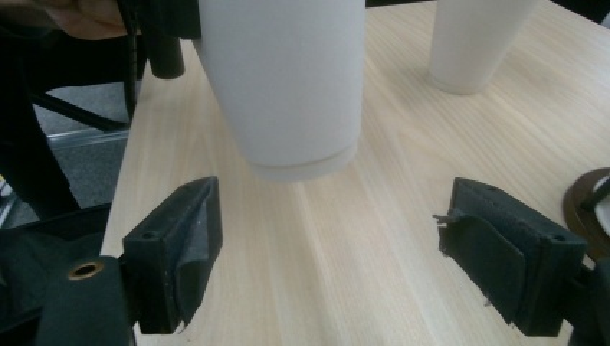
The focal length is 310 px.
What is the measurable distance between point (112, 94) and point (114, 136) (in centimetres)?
27.6

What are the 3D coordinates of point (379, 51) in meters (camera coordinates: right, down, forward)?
(0.091, -0.148, 0.381)

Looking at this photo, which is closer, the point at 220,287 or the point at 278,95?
the point at 278,95

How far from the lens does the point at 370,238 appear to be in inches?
8.27

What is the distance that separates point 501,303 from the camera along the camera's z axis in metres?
0.074

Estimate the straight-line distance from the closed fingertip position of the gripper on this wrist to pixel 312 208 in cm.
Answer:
11.6

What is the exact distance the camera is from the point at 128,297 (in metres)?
0.062

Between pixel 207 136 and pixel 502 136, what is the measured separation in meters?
0.262

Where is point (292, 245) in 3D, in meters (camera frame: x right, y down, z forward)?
(-0.008, 0.048, 0.207)

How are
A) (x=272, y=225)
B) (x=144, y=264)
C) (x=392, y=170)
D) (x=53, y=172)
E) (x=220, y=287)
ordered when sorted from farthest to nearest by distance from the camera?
(x=53, y=172), (x=392, y=170), (x=272, y=225), (x=220, y=287), (x=144, y=264)

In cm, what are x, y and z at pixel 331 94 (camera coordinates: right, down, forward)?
(1.0, -3.0, 12.0)

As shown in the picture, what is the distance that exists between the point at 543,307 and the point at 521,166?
0.224 m

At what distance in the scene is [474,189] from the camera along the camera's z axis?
0.085 m

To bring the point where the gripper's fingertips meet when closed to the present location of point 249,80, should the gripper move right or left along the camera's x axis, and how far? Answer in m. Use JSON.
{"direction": "left", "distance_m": 0.029}

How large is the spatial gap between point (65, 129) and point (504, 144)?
1.480 metres

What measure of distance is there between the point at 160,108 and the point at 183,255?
0.279 meters

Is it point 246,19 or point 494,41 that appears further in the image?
point 494,41

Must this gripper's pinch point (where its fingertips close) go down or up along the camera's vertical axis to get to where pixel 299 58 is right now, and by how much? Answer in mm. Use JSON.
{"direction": "up", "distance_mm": 46}

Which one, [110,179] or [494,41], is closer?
[494,41]

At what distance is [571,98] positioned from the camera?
31.1 cm

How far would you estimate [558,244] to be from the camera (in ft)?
0.205

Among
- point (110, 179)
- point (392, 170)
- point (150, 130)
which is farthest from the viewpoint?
point (110, 179)

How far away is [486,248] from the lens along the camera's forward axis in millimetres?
78

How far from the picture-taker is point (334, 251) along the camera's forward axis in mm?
204

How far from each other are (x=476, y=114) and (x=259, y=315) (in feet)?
0.858

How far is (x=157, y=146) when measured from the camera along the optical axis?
0.901 feet

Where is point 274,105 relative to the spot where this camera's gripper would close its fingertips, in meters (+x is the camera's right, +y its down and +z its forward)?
(-0.020, -0.032, 0.005)
